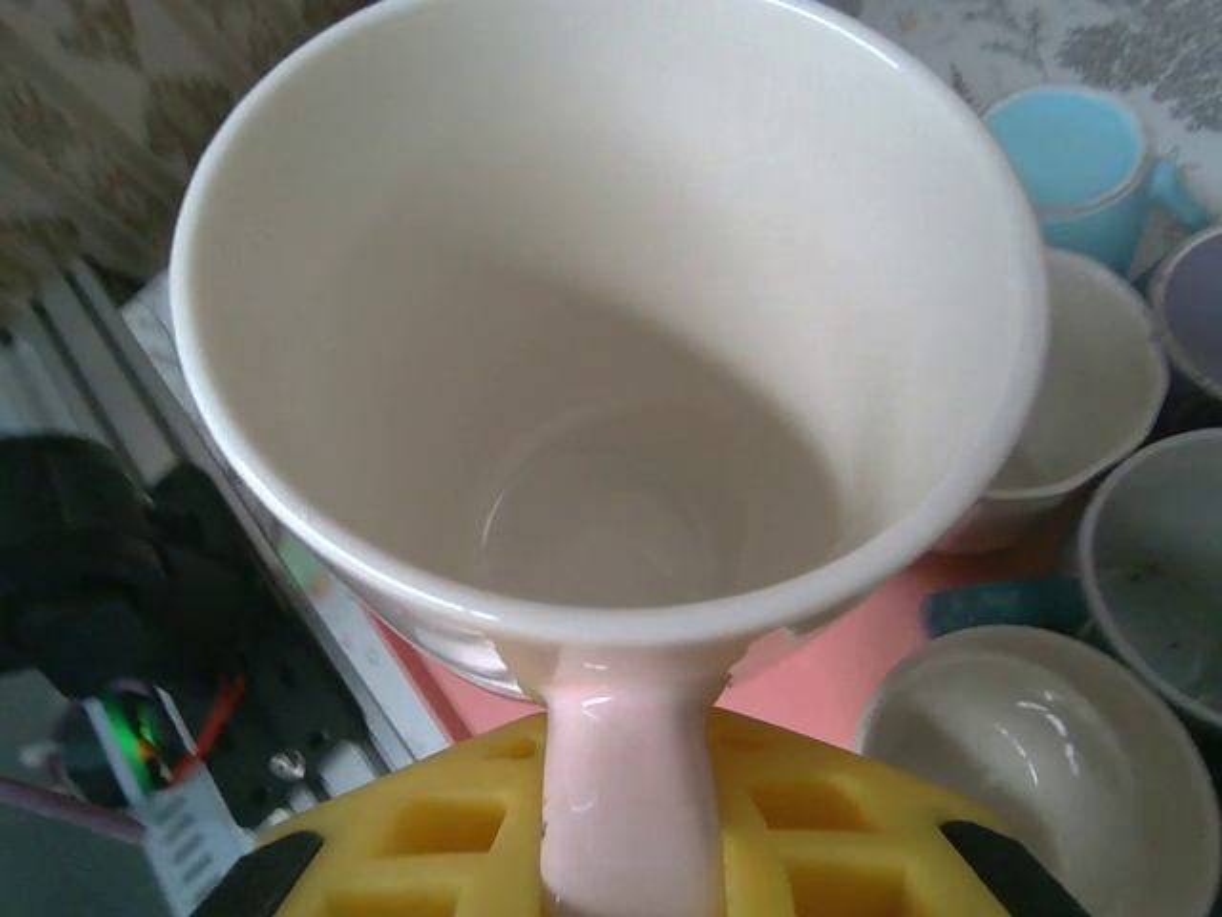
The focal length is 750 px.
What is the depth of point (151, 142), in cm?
51.0
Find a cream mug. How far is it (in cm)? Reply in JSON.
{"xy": [617, 323], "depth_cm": 13.7}
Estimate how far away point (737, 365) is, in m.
0.134
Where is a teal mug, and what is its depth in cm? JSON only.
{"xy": [1079, 148], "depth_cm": 24.6}
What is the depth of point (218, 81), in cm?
51.4
